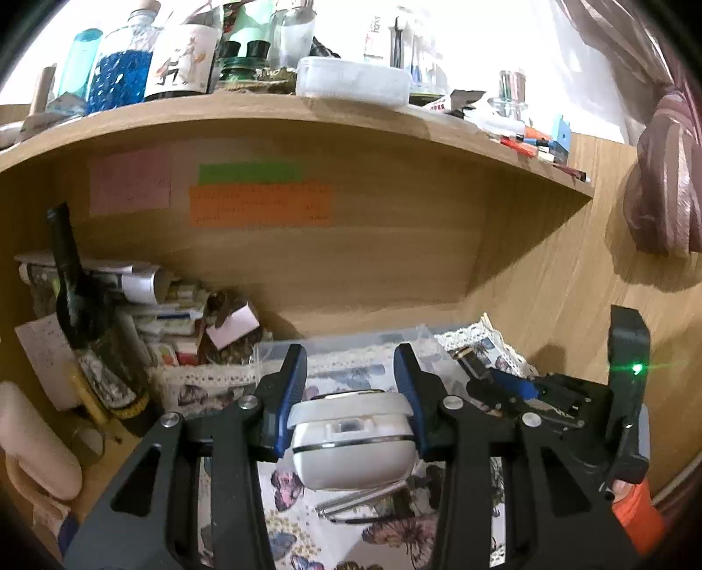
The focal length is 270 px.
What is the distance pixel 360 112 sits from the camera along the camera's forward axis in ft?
0.449

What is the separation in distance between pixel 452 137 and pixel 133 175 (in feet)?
1.246

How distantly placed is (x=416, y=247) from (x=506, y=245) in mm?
175

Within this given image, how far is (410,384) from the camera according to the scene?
9.0 centimetres

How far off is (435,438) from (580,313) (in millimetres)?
393

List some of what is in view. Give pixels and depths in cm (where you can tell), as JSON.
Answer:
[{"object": "butterfly cloth", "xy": [386, 535]}, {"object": "white rounded case", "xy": [353, 439], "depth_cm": 6.9}, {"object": "shelf", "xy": [307, 114], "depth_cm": 13.0}]

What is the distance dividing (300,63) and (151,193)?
0.984ft

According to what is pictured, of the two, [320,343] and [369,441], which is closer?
[369,441]

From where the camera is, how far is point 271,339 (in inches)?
14.97

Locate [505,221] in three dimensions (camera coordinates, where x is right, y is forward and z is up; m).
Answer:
(0.285, 0.434, 0.115)

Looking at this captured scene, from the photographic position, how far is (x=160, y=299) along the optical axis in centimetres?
27.8

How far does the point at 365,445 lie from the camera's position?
0.068 m

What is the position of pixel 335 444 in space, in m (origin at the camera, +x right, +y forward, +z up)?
(-0.005, 0.068, -0.047)

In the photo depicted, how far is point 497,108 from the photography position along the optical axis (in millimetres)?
279

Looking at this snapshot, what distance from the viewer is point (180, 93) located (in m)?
0.117

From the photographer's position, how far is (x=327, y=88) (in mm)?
115

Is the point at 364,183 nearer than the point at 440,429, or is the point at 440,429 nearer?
the point at 440,429

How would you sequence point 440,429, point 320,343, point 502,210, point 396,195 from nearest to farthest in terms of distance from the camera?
1. point 440,429
2. point 320,343
3. point 396,195
4. point 502,210
